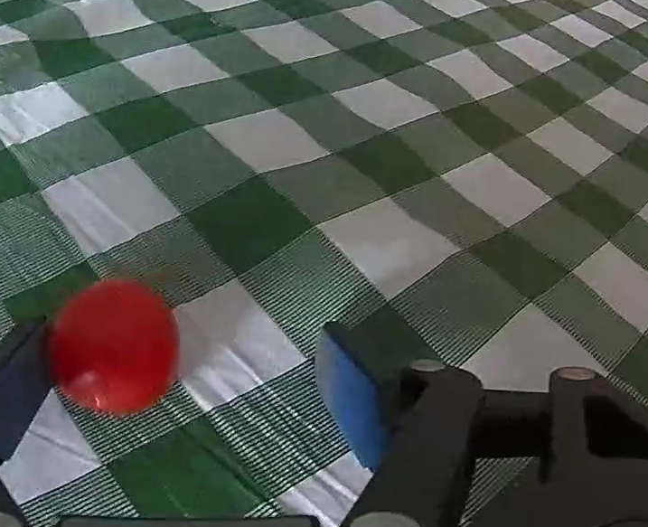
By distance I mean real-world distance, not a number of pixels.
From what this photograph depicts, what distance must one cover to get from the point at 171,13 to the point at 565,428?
0.249 meters

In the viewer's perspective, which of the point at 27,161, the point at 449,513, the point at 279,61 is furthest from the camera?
the point at 279,61

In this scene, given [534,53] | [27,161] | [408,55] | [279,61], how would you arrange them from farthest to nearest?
[534,53]
[408,55]
[279,61]
[27,161]

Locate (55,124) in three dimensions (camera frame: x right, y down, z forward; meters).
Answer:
(-0.086, -0.045, 0.203)

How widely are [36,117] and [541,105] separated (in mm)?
199

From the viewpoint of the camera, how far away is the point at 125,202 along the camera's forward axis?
0.600 ft

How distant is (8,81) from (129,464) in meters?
0.153

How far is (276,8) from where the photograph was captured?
0.292 m

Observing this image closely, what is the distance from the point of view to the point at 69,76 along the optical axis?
224 millimetres

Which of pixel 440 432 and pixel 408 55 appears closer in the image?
pixel 440 432

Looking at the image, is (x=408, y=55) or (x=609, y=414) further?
(x=408, y=55)

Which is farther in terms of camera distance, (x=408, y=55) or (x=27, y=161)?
(x=408, y=55)

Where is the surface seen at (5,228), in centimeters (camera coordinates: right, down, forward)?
(-8.6, -0.8, 16.9)

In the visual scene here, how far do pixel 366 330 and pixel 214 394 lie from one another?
41mm

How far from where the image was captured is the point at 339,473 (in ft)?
0.453

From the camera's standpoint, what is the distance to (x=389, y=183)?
20.9 centimetres

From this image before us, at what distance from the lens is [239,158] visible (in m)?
0.205

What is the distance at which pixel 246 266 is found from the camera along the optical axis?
0.174 m

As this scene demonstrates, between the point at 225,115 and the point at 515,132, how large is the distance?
11.1 centimetres

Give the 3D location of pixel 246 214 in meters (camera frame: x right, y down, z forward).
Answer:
(-0.022, -0.014, 0.187)

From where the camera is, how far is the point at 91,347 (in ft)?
0.399

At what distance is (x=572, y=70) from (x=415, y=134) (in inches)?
4.83

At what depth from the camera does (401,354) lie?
16.2cm
